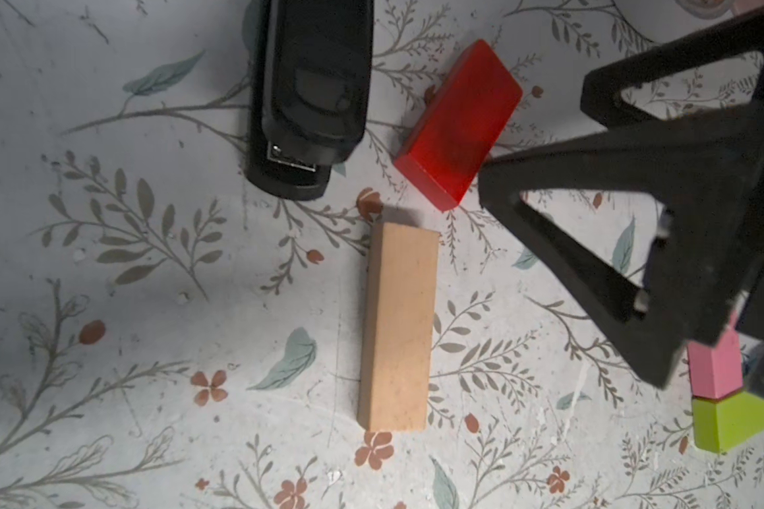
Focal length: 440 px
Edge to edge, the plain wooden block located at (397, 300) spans three centimetres.
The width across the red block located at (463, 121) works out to three centimetres.
